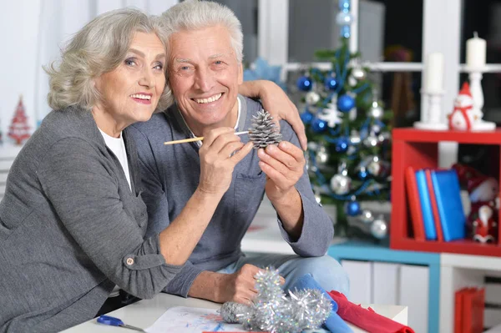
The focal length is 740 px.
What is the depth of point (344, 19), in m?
3.061
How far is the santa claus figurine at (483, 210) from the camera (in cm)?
282.4
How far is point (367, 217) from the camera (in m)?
2.967
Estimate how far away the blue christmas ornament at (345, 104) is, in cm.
291.2
